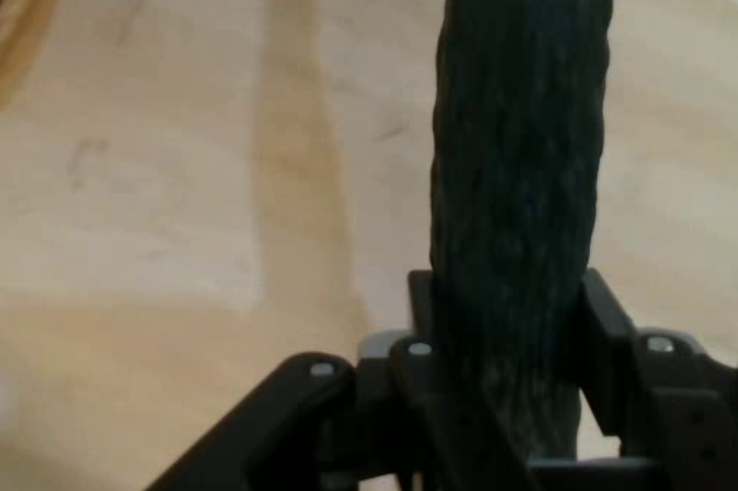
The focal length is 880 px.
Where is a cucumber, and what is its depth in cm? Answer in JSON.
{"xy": [528, 141], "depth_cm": 15.2}
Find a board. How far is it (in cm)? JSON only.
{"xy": [170, 198], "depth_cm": 33.9}
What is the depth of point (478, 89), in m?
0.15
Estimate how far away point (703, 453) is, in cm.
10.2
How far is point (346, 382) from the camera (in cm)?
13.2
